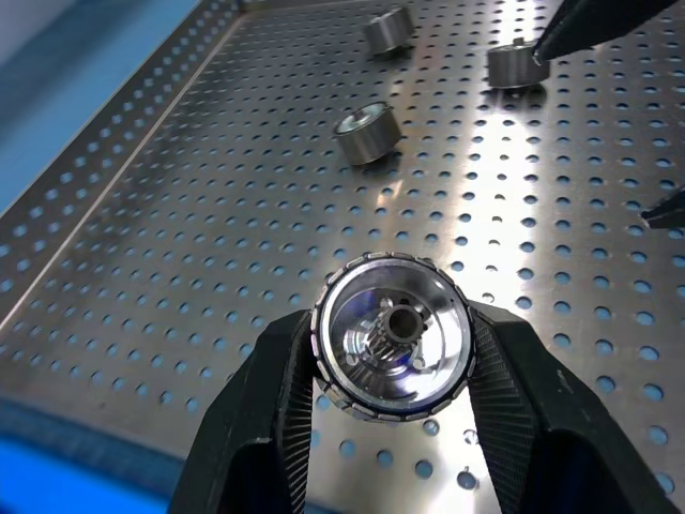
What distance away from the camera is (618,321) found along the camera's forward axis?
7.27 inches

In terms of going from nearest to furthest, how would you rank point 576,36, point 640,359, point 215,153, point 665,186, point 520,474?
point 520,474, point 576,36, point 640,359, point 665,186, point 215,153

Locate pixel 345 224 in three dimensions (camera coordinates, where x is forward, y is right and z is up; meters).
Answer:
(0.248, 0.001, 0.021)

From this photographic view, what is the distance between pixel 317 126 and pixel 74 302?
20.2 cm

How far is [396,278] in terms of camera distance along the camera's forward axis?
101mm

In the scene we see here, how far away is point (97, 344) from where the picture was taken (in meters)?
0.25

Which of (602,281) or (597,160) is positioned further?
(597,160)

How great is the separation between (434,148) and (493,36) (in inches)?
5.13

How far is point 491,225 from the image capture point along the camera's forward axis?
0.23 m

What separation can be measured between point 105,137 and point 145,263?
123mm

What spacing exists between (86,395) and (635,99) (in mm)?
364

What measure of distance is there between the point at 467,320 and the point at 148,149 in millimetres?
329

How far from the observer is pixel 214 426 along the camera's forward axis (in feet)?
0.22

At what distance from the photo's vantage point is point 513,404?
70mm

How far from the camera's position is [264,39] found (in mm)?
406

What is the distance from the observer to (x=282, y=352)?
80 mm

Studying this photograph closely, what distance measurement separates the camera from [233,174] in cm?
29.9

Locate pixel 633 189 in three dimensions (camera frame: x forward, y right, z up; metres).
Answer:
(0.222, 0.154, 0.038)

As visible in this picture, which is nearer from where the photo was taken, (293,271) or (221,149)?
(293,271)

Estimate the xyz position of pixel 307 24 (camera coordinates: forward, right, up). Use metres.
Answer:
(0.402, -0.034, 0.228)

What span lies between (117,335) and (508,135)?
266mm

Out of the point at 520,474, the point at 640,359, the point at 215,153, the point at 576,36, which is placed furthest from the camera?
the point at 215,153

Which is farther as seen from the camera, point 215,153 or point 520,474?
point 215,153
